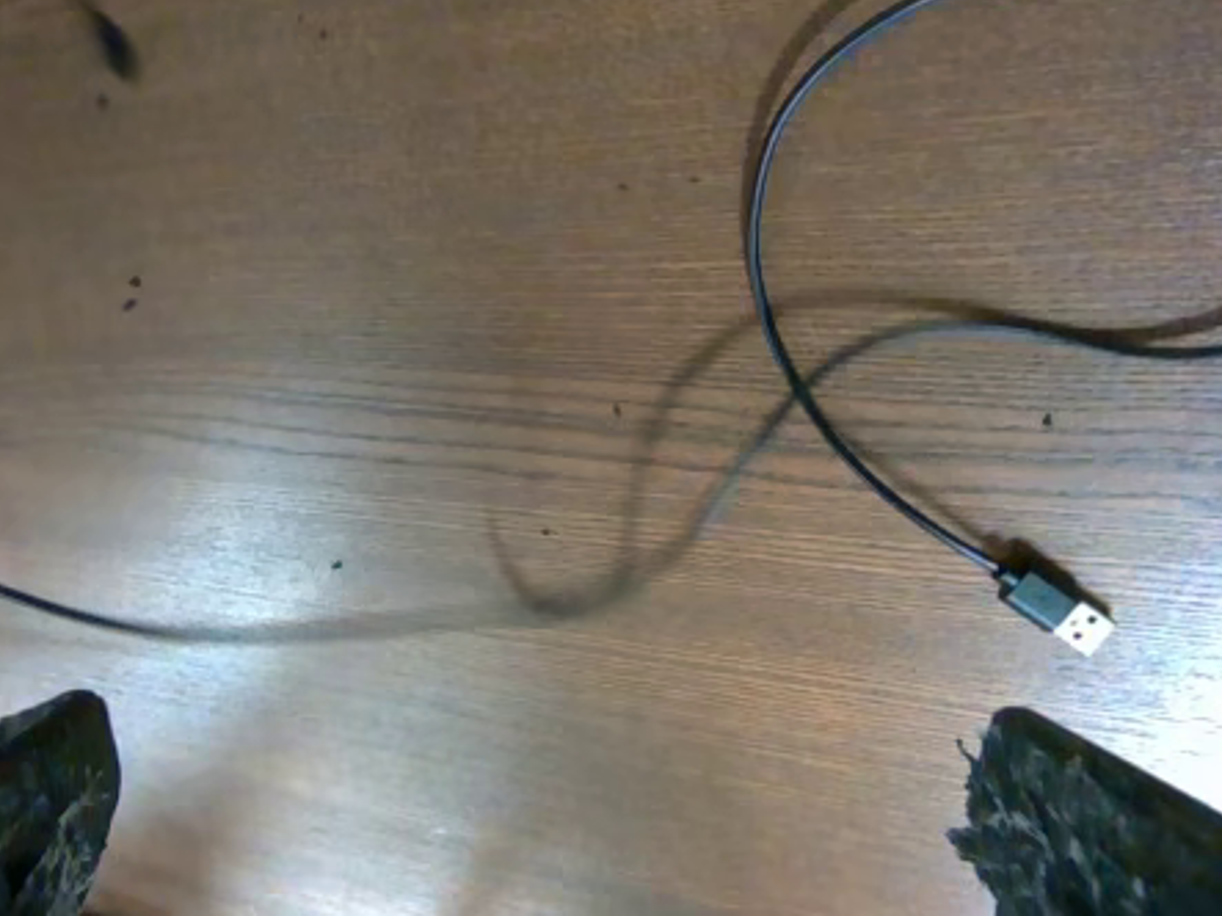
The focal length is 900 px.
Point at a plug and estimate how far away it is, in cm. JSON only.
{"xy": [1044, 594], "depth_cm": 25.4}
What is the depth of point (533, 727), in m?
0.351
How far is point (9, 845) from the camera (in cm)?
7.7
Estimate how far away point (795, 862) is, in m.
0.323
